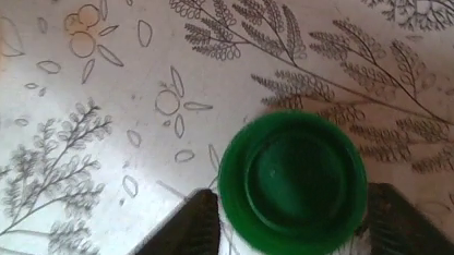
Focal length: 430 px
From the camera, how far is the green cap at (291, 175) in cm?
12.1cm
Width of the green cap at (291, 175) please. (in cm)
4.1cm
